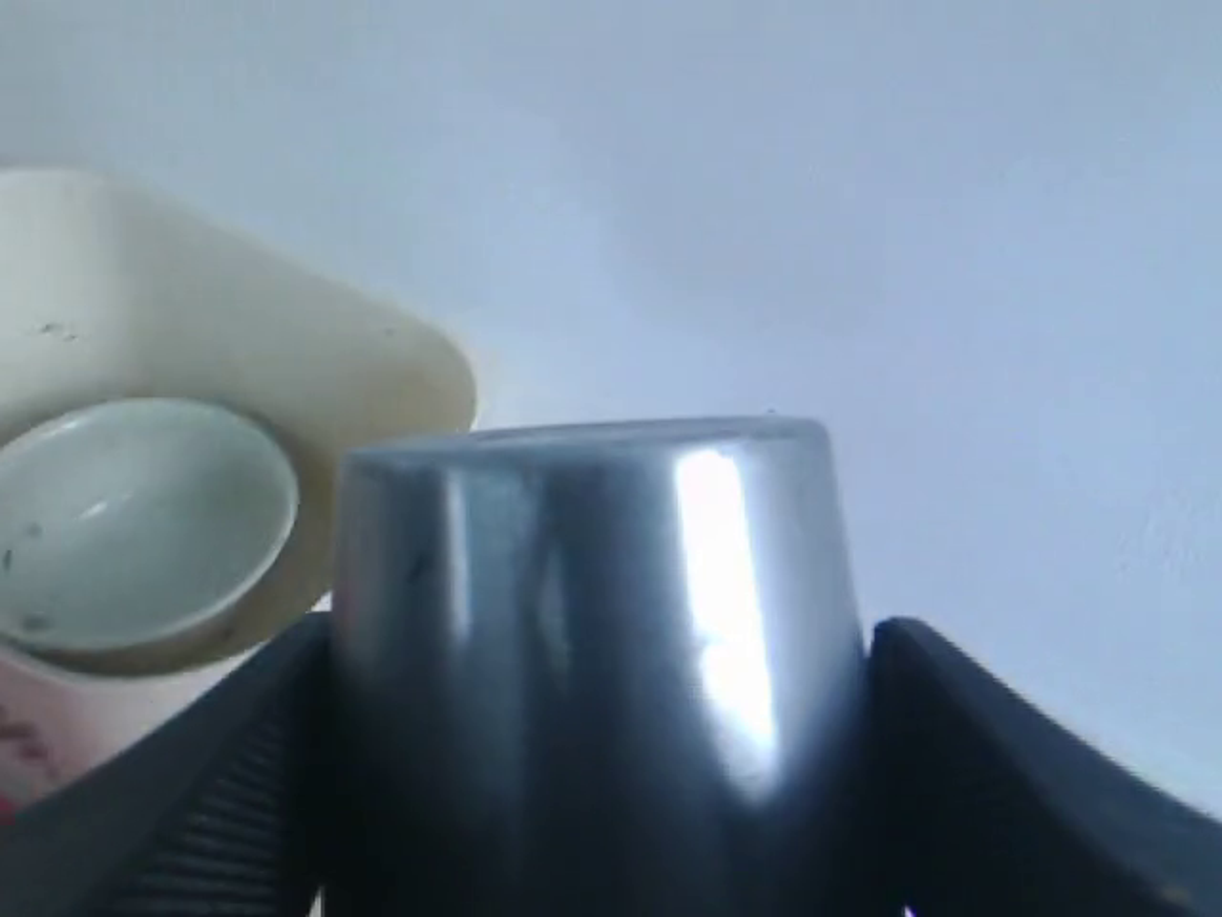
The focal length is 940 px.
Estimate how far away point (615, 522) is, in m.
0.089
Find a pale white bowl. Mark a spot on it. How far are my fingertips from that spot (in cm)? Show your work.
Where the fingertips would meet: pixel (619, 685), depth: about 12.0 cm
Pale white bowl: pixel (149, 507), depth: about 43.2 cm
Ahead = object depth - fingertip depth = 43.2 - 12.0 = 31.2 cm
Right of the fingertips: about -21.0 cm
Down from the fingertips: about 0.6 cm
Total distance = sqrt(ahead^2 + right^2 + down^2) = sqrt(31.2^2 + (-21.0)^2 + 0.6^2) = 37.6 cm
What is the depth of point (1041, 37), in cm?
23.0
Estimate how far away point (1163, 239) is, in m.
0.245
